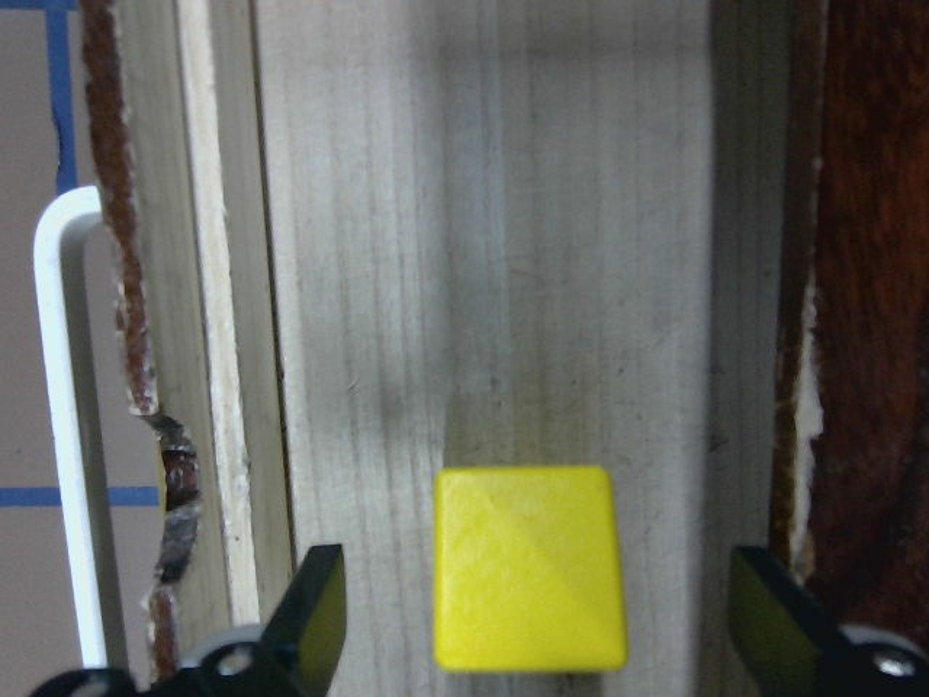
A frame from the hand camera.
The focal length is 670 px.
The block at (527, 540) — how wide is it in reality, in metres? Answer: For the block at (527, 540), the width is 0.043 metres.
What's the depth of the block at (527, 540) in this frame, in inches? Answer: In camera coordinates, the block at (527, 540) has a depth of 6.2 inches.
